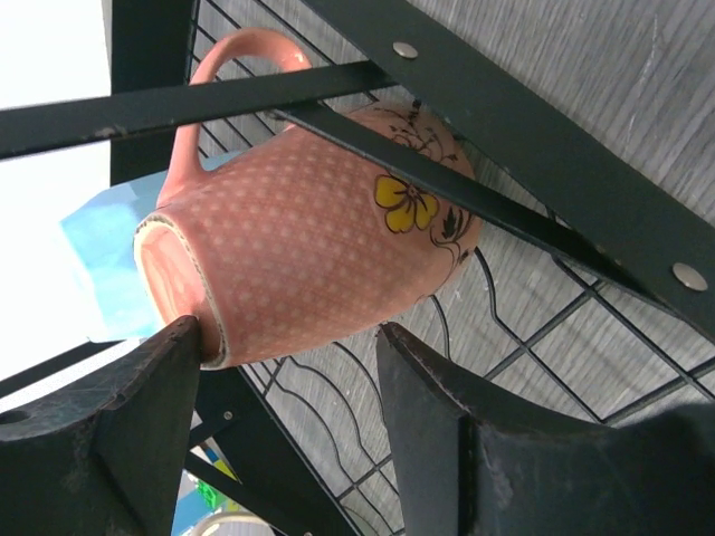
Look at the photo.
To tow the light blue cup near 117,309 over to the pink cup near 295,245, which way should the robot drag it, left or right?
=> right
If the pink cup near 295,245 should be pushed away from the light blue cup near 117,309, do the fingers go on its left or right side in the camera image?
=> left
A rangefinder aimed at the light blue cup near 117,309 accidentally measured the pink cup near 295,245 instead. Is the resulting reading for the light blue cup near 117,309 too high or too low?
=> too low
Would it be incorrect to say the light blue cup near 117,309 sits farther from the lens than the pink cup near 295,245?
=> no
